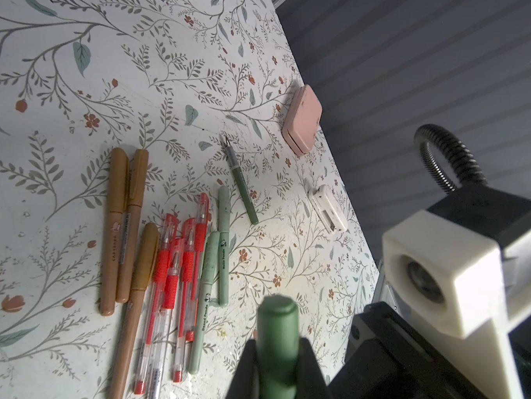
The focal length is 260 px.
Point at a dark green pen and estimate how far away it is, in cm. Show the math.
Location: (229, 150)
Edges: (224, 135), (255, 224)
Span in pixels = sqrt((255 - 224)**2 + (224 - 135)**2) = 94 px
True span ~ 12.7 cm
Depth = focal length * true span / span in pixels = 260 * 12.7 / 94 = 35.1 cm
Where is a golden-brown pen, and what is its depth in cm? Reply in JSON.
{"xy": [120, 161], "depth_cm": 24.1}
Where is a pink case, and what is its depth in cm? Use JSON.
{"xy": [304, 112], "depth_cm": 52.3}
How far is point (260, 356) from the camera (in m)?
0.076
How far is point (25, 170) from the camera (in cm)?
19.7
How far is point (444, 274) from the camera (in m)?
0.067
